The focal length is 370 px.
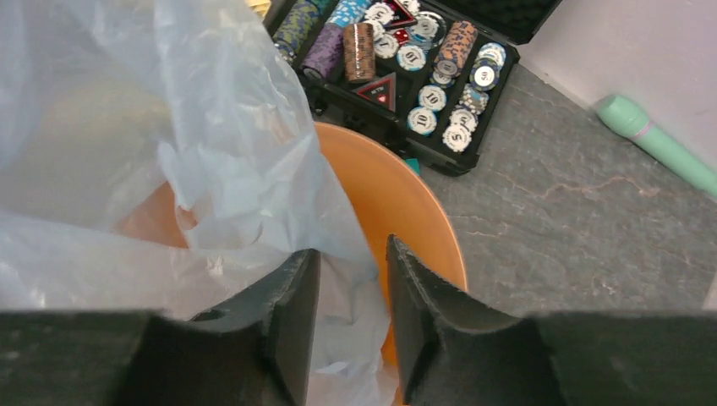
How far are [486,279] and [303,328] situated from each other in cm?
43.7

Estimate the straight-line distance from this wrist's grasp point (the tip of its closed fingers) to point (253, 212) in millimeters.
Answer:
45

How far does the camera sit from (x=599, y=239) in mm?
528

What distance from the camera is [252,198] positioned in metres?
0.16

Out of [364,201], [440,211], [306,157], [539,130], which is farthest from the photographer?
[539,130]

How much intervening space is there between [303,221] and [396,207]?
139 millimetres

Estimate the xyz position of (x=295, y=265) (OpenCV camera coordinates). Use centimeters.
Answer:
(-1.8, 1.8, 11.1)

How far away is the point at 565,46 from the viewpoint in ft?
1.75

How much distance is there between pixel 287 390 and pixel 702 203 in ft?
2.39

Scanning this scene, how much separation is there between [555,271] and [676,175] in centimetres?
26.8

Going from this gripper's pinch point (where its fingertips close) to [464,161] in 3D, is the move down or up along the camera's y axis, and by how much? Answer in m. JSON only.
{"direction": "up", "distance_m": 0.072}

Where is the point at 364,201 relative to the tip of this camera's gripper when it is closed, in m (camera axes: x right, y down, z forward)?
(0.008, -0.019, 0.152)

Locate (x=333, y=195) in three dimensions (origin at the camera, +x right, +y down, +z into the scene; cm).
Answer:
(-1.0, -0.4, 16.1)

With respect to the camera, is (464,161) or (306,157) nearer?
(306,157)

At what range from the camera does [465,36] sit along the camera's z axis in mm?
495

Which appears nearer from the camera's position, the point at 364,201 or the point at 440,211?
the point at 440,211

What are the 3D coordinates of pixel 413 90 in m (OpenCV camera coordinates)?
(0.076, -0.153, 0.491)

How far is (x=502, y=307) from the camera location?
49.0 cm

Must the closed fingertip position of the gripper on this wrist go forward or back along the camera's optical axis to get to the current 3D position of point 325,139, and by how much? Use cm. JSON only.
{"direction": "forward", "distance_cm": 11.4}

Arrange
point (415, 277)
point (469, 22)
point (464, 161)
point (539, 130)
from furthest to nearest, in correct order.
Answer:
point (539, 130) > point (469, 22) > point (464, 161) > point (415, 277)

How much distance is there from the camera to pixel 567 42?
0.53m

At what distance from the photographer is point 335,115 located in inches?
19.50

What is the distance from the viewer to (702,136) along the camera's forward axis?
522 millimetres

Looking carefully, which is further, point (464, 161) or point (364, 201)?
point (464, 161)

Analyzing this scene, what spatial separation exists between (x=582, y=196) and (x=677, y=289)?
7.36 inches

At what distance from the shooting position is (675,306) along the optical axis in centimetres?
51.9
